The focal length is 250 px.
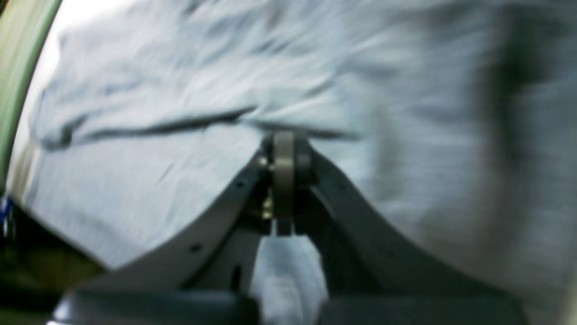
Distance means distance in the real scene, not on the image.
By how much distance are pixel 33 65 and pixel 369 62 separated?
0.65 metres

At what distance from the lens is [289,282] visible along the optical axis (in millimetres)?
199

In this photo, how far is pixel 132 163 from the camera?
1.000ft

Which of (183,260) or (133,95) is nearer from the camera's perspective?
(183,260)

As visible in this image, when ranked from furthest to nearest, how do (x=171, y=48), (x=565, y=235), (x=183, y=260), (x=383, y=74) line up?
(x=171, y=48) > (x=383, y=74) > (x=565, y=235) > (x=183, y=260)

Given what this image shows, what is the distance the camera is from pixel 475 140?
163 mm

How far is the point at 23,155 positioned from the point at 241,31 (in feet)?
1.59

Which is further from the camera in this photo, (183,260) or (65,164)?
(65,164)

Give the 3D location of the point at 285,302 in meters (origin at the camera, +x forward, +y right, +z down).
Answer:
(0.199, -0.003, 0.112)

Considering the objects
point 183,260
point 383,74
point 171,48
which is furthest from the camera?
point 171,48

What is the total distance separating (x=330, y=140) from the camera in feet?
0.67

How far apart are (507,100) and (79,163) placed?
49.0cm

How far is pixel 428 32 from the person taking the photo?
18.5 cm

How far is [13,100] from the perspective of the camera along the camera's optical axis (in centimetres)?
49.2

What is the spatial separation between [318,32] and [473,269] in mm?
218

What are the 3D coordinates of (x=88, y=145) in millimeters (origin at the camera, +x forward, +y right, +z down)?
(353, -290, -26)

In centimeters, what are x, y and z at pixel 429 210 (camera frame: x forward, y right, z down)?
(16.7, 9.5, 3.2)

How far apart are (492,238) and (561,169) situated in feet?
0.18

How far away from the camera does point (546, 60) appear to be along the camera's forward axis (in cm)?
15.3

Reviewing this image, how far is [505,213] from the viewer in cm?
15.0

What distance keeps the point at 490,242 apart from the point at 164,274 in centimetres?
18.2

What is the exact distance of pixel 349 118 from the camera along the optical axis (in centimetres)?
20.1
